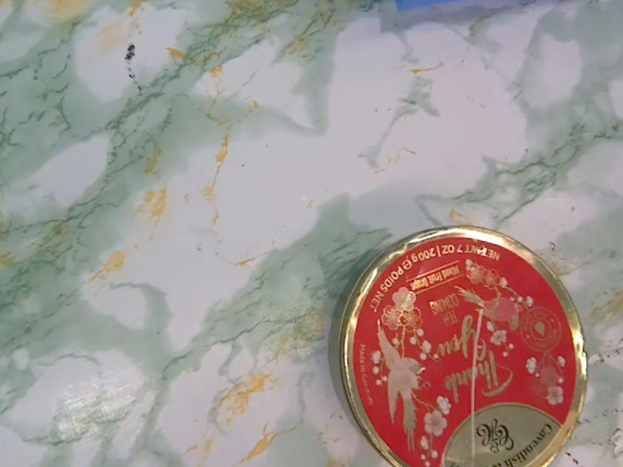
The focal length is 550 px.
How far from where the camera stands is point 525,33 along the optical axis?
0.978 ft

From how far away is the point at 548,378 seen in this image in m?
0.233

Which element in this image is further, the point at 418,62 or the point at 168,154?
the point at 418,62

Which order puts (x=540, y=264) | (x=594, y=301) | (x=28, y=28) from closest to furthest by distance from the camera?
(x=540, y=264) → (x=28, y=28) → (x=594, y=301)

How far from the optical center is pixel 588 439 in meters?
0.273

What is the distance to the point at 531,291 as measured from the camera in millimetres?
237

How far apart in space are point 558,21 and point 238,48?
166 mm

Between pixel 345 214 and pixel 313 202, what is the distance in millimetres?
16

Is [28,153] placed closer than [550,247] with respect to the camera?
Yes

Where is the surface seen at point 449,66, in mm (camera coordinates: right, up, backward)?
(68, 79, -290)

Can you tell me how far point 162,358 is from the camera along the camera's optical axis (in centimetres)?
24.8

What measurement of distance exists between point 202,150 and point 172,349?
9.0 cm

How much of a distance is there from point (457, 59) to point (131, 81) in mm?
165

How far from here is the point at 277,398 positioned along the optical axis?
25.3 cm

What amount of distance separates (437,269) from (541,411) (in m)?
0.066

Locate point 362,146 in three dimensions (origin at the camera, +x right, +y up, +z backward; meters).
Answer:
(0.024, 0.040, -0.277)

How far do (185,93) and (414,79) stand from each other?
0.377 feet

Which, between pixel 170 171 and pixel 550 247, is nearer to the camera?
pixel 170 171

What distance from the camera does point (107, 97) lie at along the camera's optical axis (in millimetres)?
260

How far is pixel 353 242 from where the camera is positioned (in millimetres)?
268

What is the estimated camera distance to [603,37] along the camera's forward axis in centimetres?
30.4

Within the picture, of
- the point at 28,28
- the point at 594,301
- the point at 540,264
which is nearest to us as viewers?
the point at 540,264

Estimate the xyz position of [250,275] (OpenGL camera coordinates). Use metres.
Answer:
(-0.030, -0.018, -0.259)
